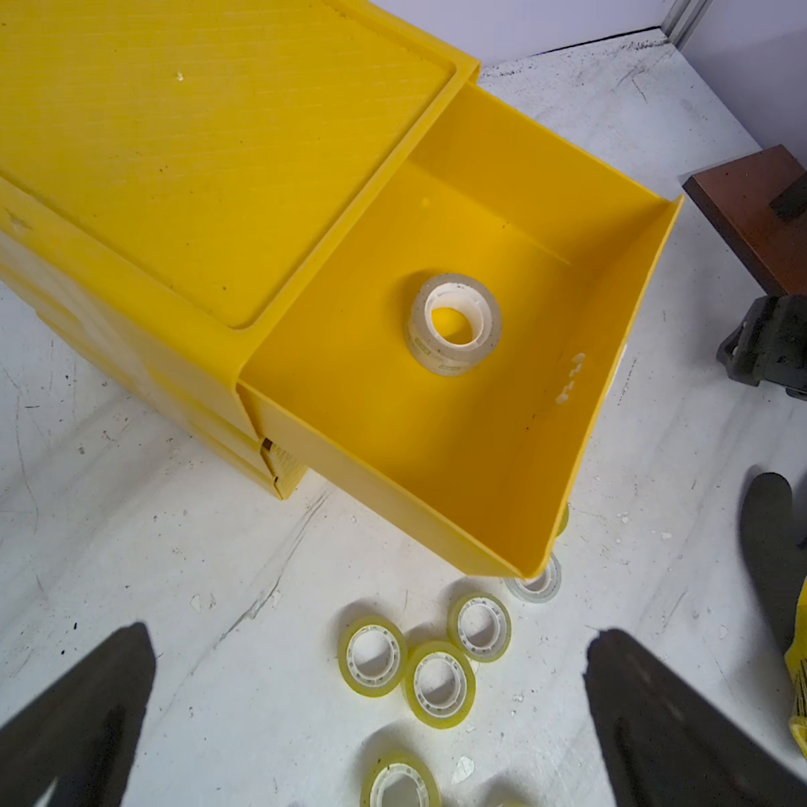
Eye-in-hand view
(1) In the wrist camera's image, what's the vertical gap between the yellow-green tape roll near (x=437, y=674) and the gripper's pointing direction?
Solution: 8.6 inches down
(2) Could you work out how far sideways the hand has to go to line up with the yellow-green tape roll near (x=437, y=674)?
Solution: 1.7 inches right
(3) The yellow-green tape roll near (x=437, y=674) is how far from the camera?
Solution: about 12.6 inches
